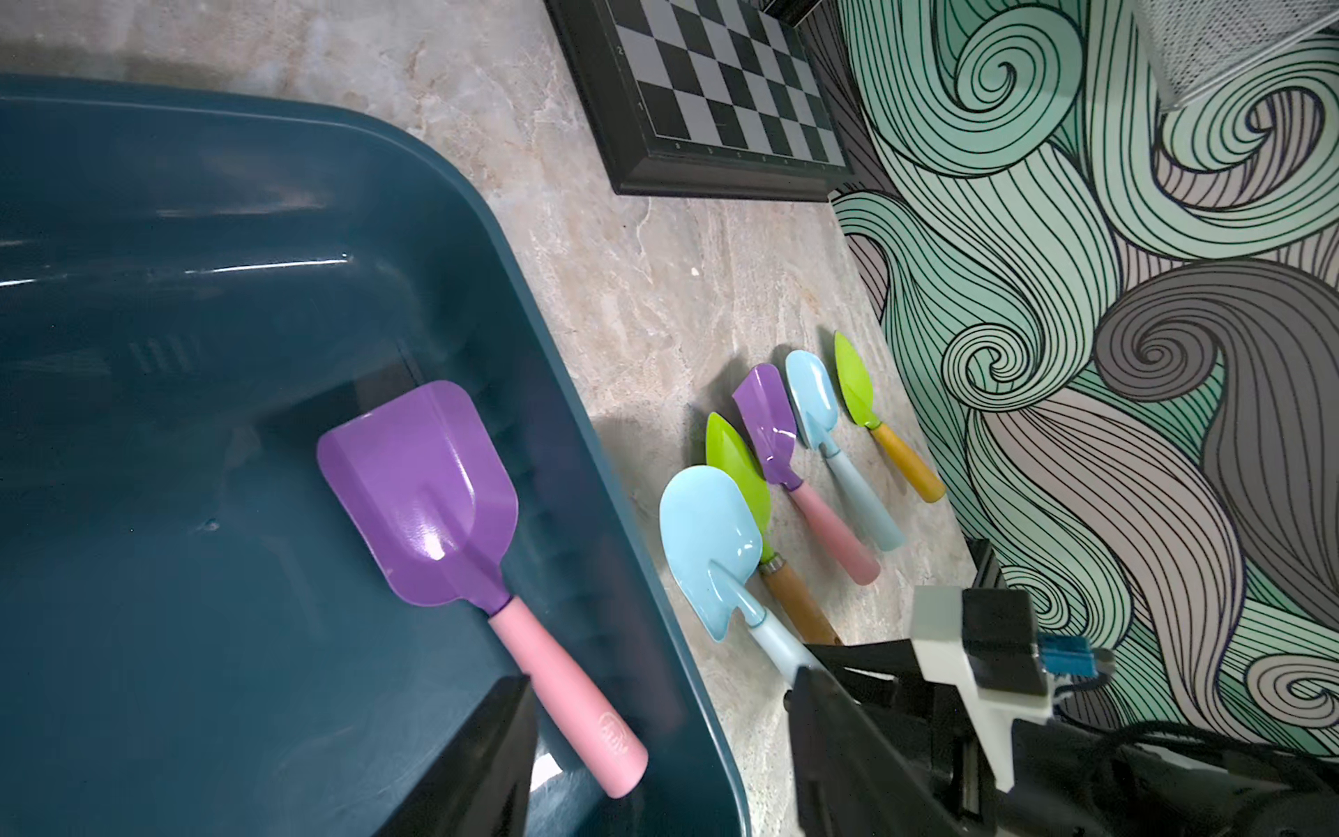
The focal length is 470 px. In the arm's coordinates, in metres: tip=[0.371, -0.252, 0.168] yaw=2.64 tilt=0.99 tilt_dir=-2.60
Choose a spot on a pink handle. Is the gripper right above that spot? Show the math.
Pink handle: pixel (602, 739)
Spot straight below the gripper: (455, 640)
Gap right in the image ≈ 0.065 m
Gap up in the image ≈ -0.042 m
Image right, in the arm's axes = (cos(yaw), sin(yaw)) = (cos(2.64), sin(2.64)) = (-0.877, 0.481)
Image up, in the arm's axes = (-sin(yaw), cos(yaw)) = (-0.481, -0.877)
Move = gap right × image right + gap up × image up = 0.065 × (-0.877, 0.481) + (-0.042) × (-0.481, -0.877) = (-0.037, 0.068) m
Target = tip + move = (0.371, -0.252) + (-0.037, 0.068) = (0.334, -0.184) m
Length of the move = √((-0.037)² + 0.068²) = 0.077 m
Lined up (within 0.02 m)? 0.077 ≥ 0.02, so no
